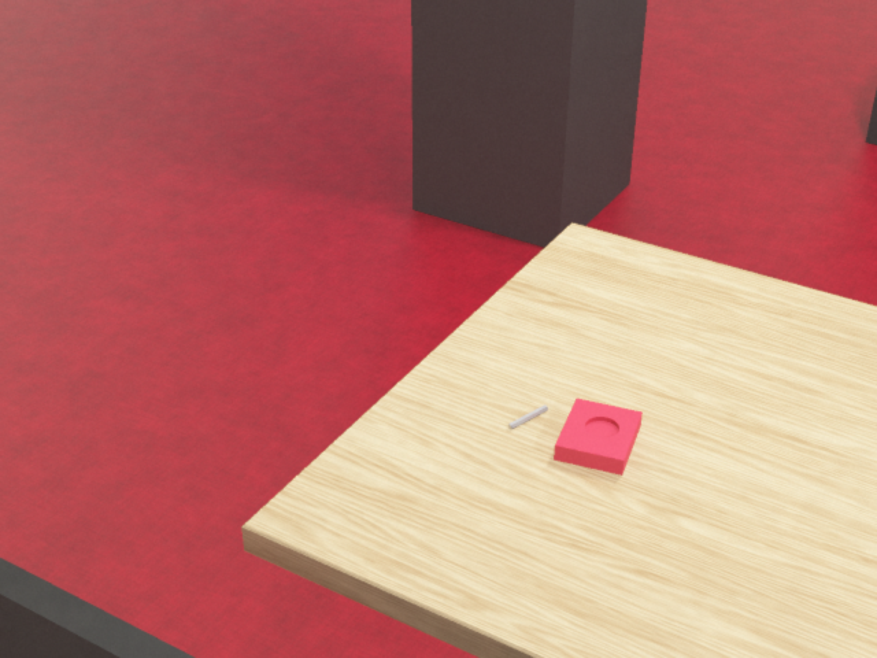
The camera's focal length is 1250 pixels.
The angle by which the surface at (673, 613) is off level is 0 deg.
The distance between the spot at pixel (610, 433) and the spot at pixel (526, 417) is 8 centimeters.
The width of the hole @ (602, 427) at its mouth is 3 centimeters.
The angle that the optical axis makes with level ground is 33 deg.
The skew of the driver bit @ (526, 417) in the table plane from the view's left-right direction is 40 deg.
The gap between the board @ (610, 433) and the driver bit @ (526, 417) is 2 centimeters.
